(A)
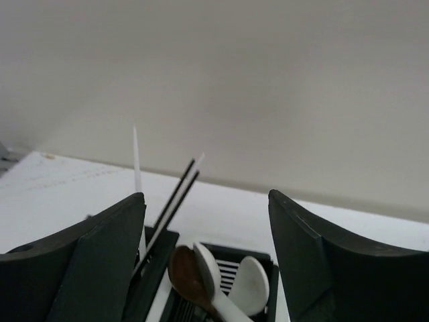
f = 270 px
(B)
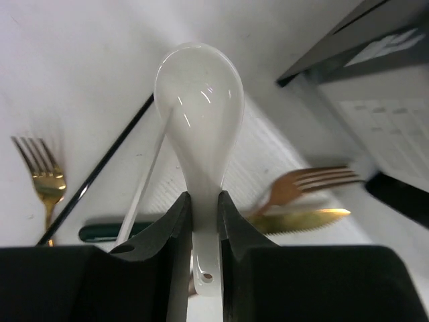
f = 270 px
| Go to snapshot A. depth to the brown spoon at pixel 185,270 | 22 cm |
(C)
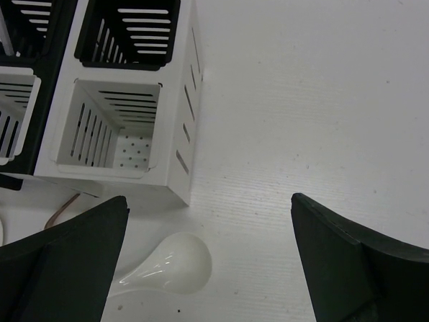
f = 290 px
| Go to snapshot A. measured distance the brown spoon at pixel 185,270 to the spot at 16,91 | 48 cm |
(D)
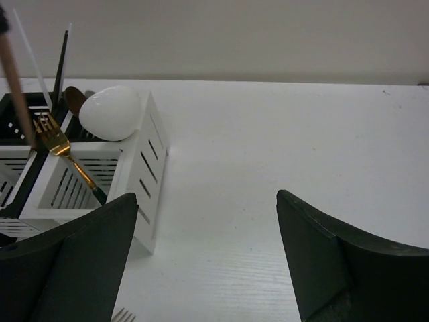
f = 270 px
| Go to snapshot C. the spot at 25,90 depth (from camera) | 27 cm |
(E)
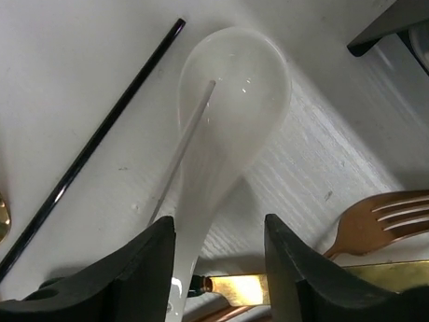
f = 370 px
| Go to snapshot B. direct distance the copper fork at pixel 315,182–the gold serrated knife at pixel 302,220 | 3 cm |
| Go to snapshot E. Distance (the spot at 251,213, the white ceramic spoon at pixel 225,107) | 5 cm |
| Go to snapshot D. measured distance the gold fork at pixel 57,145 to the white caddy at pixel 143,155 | 10 cm |
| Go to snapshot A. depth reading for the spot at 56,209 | 46 cm |
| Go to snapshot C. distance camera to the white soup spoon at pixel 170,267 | 31 cm |
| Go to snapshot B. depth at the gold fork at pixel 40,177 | 19 cm |
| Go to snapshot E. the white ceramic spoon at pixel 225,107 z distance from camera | 15 cm |
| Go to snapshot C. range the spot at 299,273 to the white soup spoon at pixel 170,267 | 14 cm |
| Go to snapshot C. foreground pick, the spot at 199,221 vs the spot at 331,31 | the spot at 199,221 |
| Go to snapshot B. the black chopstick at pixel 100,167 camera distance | 19 cm |
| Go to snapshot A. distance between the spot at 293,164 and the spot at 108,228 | 35 cm |
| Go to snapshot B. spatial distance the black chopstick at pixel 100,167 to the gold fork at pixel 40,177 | 5 cm |
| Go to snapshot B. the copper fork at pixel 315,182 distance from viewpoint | 18 cm |
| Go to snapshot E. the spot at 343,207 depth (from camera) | 16 cm |
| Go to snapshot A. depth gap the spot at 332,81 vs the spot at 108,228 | 21 cm |
